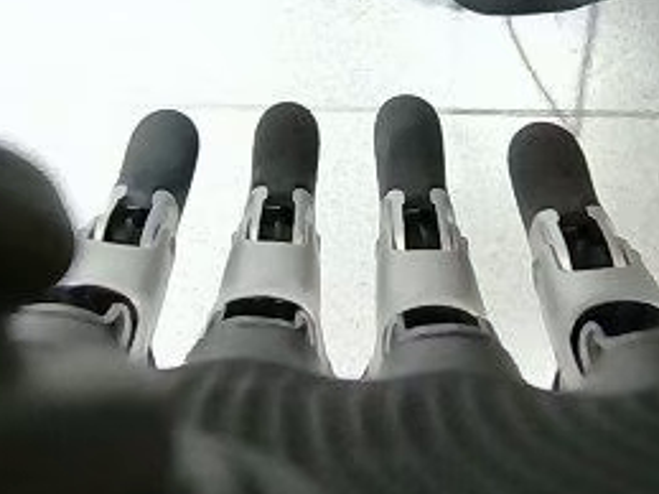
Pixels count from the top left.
Query: Range to the spot at x=326, y=151?
Result: Maybe 23.0 inches.
Query: In this picture, how far from the camera is the spot at x=110, y=85?
Result: Roughly 24.2 inches from the viewpoint.
Query: Which of these is closer to the viewer: the spot at x=632, y=154 or the spot at x=100, y=92?
Result: Should be the spot at x=632, y=154.
Query: Does the gap between the lens and the spot at x=189, y=39 exceed 10 inches? True or false?
Result: True
